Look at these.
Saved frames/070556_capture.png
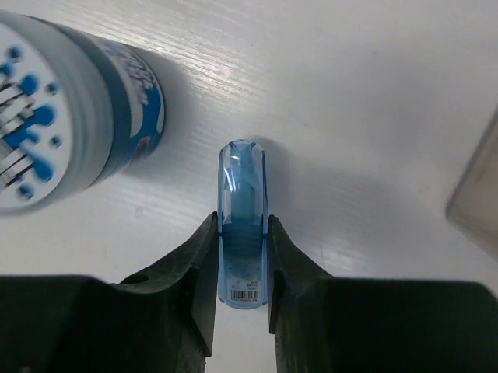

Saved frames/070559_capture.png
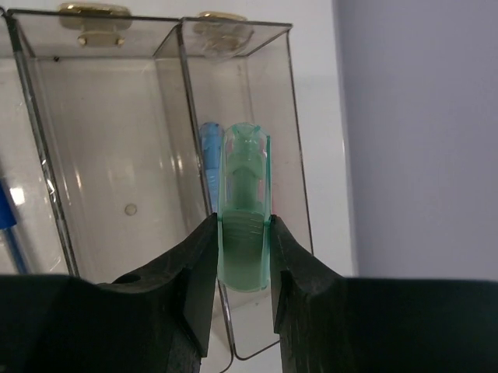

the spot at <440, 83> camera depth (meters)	0.279
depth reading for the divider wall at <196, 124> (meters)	0.247
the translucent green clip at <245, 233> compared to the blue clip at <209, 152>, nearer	translucent green clip
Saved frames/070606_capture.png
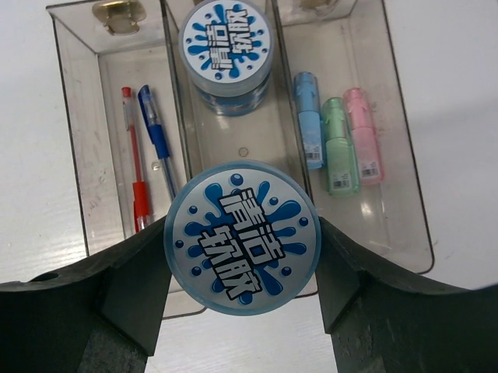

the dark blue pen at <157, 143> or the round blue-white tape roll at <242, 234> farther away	dark blue pen
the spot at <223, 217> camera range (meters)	0.121
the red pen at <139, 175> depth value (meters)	0.266
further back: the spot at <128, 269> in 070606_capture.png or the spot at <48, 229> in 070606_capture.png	spot at <48, 229> in 070606_capture.png
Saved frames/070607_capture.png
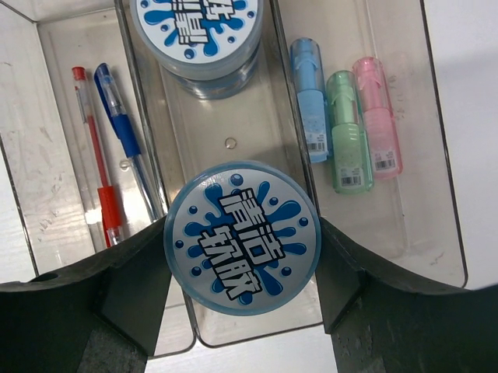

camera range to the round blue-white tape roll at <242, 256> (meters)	0.120
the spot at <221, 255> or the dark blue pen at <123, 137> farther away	dark blue pen at <123, 137>
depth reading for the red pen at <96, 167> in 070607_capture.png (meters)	0.221
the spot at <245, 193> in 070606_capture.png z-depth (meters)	0.120
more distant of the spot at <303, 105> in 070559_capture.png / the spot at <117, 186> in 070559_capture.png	spot at <303, 105> in 070559_capture.png
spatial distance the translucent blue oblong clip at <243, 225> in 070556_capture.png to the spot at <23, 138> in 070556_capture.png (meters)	0.085
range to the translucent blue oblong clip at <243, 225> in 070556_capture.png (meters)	0.136
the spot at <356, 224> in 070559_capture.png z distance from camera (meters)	0.396
